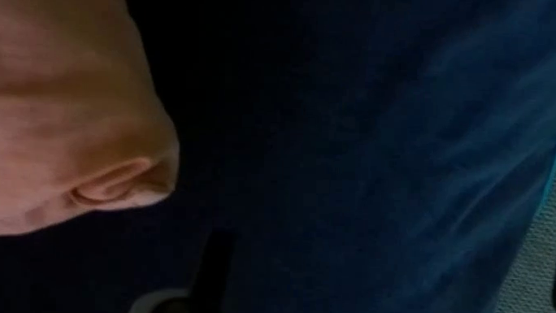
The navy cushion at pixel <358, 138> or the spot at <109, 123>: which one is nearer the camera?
spot at <109, 123>
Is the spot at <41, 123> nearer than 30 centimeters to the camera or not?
Yep
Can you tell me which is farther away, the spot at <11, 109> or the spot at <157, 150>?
spot at <157, 150>
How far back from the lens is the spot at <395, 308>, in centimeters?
26.4
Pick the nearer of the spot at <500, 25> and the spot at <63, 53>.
spot at <63, 53>
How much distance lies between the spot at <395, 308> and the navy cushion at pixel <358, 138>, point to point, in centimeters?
8.1
